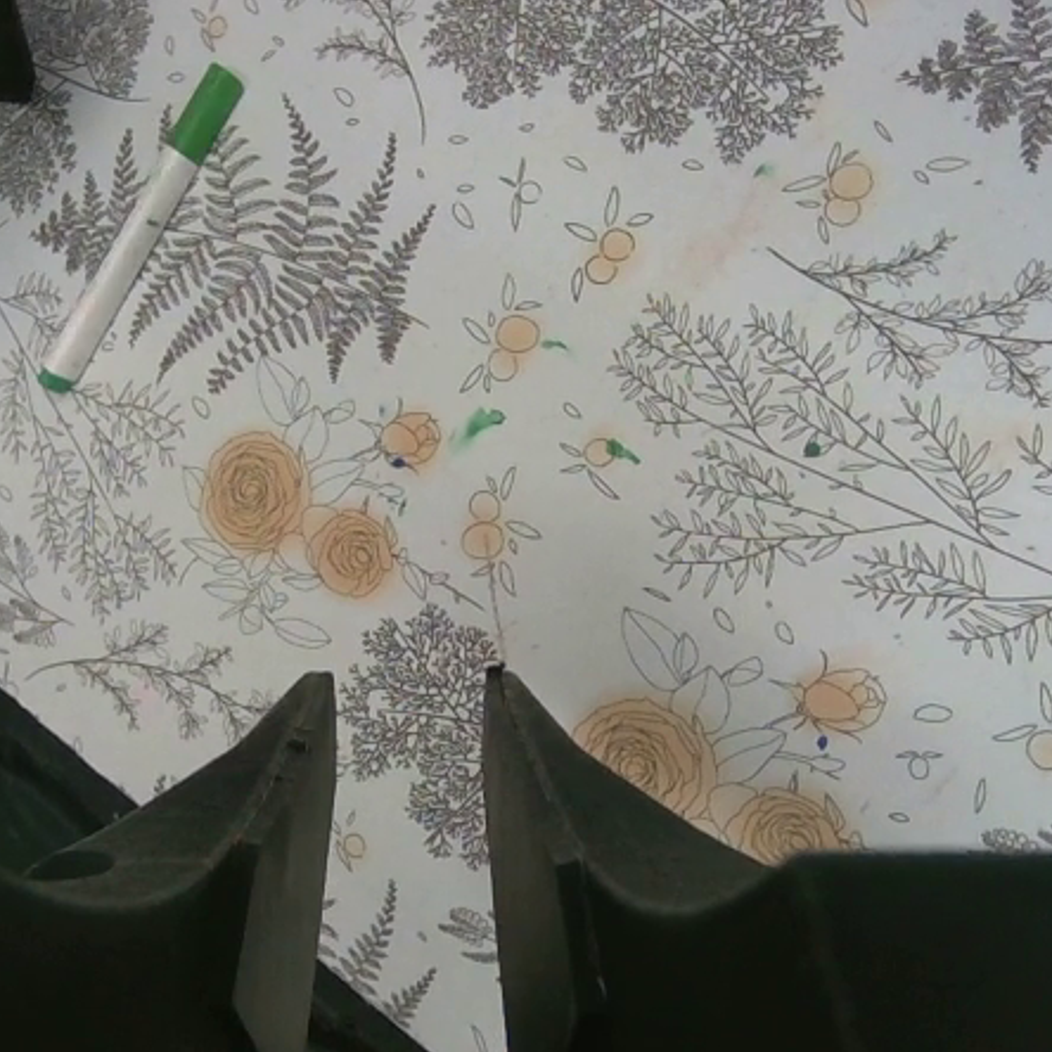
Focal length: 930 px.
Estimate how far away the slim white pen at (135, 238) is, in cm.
31.6
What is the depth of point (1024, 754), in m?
0.221
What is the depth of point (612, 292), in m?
0.260
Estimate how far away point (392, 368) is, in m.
0.285
